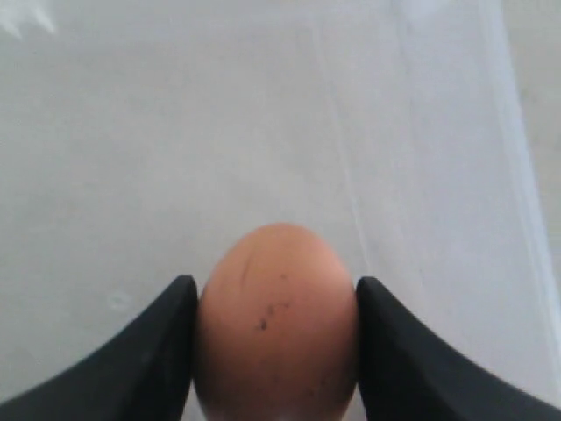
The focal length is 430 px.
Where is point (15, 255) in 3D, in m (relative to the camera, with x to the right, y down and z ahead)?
(-0.107, 0.026, 0.177)

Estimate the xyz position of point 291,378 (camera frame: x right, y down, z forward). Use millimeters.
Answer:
(2, 36, 84)

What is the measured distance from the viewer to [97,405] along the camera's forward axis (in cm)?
6.2

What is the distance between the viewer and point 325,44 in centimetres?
20.9

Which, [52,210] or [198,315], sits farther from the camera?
[52,210]

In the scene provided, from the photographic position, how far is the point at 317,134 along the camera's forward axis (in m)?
0.21

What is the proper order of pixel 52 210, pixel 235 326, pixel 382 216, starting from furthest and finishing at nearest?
pixel 382 216
pixel 52 210
pixel 235 326

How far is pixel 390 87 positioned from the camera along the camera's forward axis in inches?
8.52

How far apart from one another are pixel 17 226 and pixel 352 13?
178 millimetres

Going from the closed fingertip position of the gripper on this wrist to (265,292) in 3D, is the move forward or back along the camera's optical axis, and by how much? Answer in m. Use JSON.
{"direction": "back", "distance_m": 0.033}

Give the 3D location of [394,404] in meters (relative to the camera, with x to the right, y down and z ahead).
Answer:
(0.023, 0.042, 0.086)

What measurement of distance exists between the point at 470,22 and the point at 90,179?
0.20 meters

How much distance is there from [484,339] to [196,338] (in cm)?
17.6

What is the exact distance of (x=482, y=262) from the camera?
22.4 cm

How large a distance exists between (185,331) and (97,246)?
99 millimetres

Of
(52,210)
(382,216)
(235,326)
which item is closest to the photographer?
(235,326)

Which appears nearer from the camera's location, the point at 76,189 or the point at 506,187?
the point at 76,189

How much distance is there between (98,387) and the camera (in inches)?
2.66

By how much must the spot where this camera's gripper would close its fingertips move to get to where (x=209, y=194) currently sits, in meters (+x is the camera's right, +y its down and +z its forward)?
(-0.031, -0.031, 0.075)

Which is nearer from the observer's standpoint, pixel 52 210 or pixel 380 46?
pixel 52 210

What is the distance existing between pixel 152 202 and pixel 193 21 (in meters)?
0.08

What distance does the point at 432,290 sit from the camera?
0.710 feet

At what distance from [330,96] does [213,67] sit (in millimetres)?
57

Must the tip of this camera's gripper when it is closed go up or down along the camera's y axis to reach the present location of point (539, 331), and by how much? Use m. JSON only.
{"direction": "down", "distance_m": 0.041}

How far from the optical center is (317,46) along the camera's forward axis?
0.21 metres

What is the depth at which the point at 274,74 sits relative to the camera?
0.20 meters

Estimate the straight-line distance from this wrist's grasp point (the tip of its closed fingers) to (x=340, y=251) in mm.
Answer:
92
